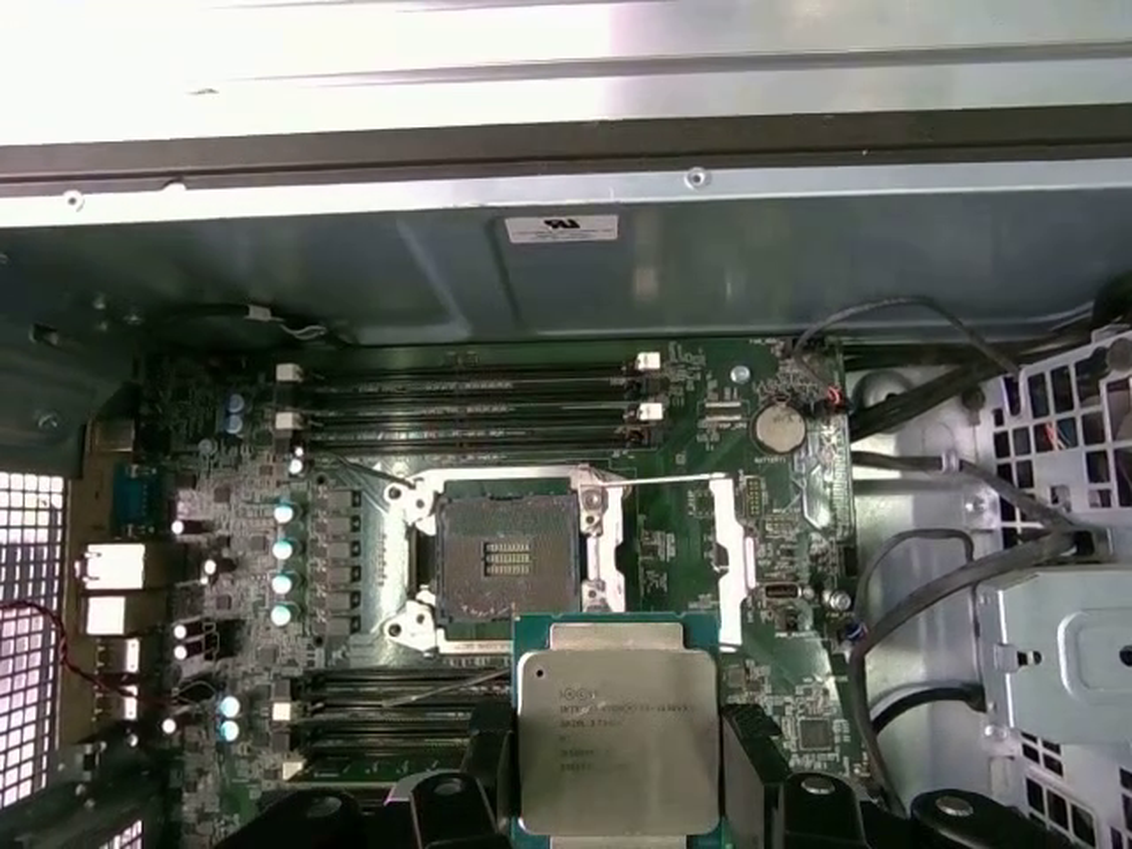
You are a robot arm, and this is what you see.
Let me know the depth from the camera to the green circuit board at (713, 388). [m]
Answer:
Maybe 0.296 m.
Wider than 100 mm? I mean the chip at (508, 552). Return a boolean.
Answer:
false
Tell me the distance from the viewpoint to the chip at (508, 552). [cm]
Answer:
28.7 cm or so.
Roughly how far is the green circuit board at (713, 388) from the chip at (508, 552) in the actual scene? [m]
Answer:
Around 0.110 m, point to point.
